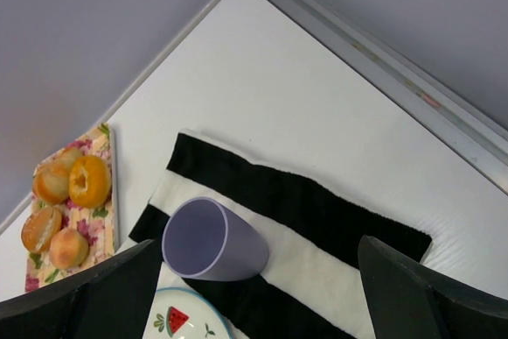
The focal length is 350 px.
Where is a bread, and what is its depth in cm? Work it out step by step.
Location: (43, 224)
Edge pixels: (28, 249), (53, 207)
Apparent size = √((53 - 28)² + (249 - 207)²) = 49 px
True size ≈ 7.8 cm
Depth = focal length · true size / apparent size = 350 · 7.8 / 49 = 55.7 cm
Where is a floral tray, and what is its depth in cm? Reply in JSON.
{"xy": [95, 224], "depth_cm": 55.4}
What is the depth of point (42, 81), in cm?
56.5
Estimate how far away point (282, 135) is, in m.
0.44
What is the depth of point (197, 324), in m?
0.41
